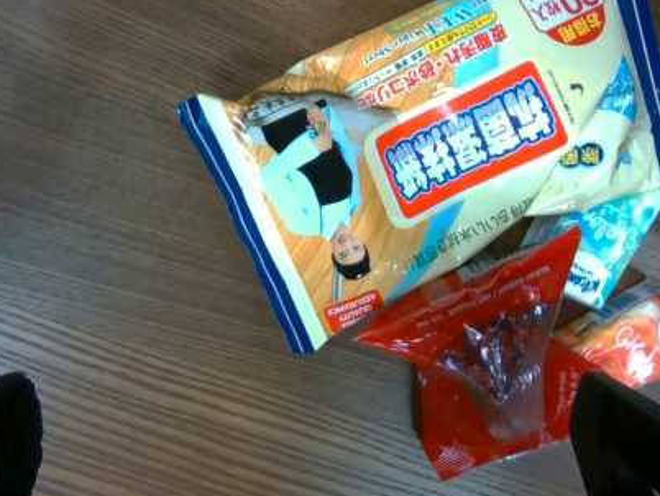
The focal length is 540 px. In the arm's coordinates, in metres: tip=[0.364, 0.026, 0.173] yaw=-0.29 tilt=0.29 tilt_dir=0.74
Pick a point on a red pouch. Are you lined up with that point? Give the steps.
Red pouch: pixel (467, 327)
Spot straight below the gripper: (255, 219)
Error right in the image ≈ 0.093 m
Error up in the image ≈ -0.046 m
Image right, in the arm's axes = (cos(yaw), sin(yaw)) = (cos(-0.29), sin(-0.29)) = (0.958, -0.286)
Image up, in the arm's axes = (-sin(yaw), cos(yaw)) = (0.286, 0.958)
Move = error right * image right + error up * image up = 0.093 * (0.958, -0.286) + (-0.046) * (0.286, 0.958) = (0.076, -0.071) m
Goal = tip + move = (0.364, 0.026) + (0.076, -0.071) = (0.440, -0.045) m
Distance to move = sqrt(0.076^2 + (-0.071)^2) = 0.104 m
Lined up (within 0.02 m)? 0.104 >= 0.02, so no
